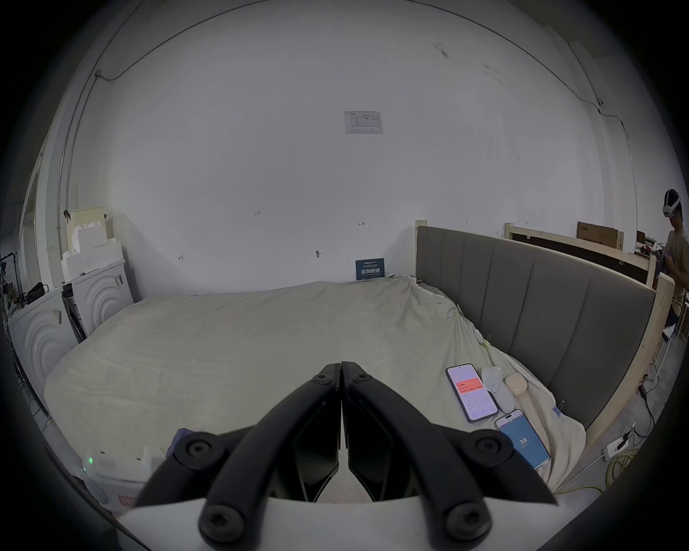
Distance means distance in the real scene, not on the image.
The distance from the spot at pixel [346, 184] to the spot at pixel [373, 211] is 9 inches.
The spot at pixel [335, 292] has a depth from the camera of 40 inches.
Between the spot at pixel [345, 240] and the spot at pixel [335, 292], the distance is 13 inches.
Ranking the spot at pixel [373, 211] and the spot at pixel [399, 342] by depth, the farther comes out as the spot at pixel [373, 211].
Straight-line distance, the spot at pixel [413, 160] to the spot at pixel [338, 187]: 20 inches.
The depth of the spot at pixel [413, 160] is 42 inches.
Relative to the camera, the spot at pixel [345, 240] sits at a depth of 47 inches.
